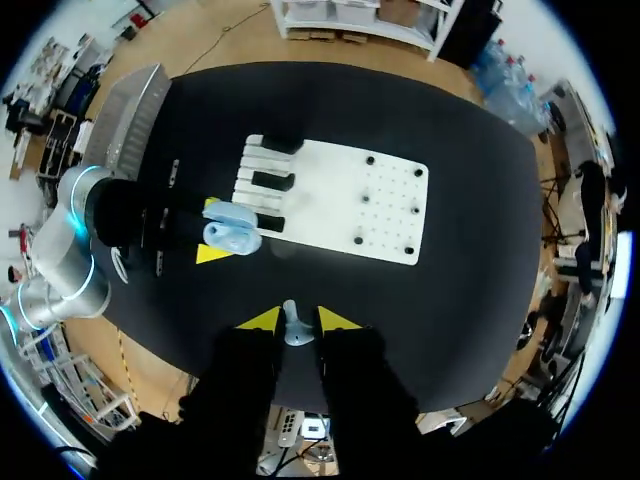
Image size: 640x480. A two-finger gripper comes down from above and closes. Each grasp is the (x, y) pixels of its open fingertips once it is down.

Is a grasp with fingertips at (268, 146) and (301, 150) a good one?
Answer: No

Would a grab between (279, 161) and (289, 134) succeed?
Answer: Yes

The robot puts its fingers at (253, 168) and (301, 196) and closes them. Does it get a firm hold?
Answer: Yes

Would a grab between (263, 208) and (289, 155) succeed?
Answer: No

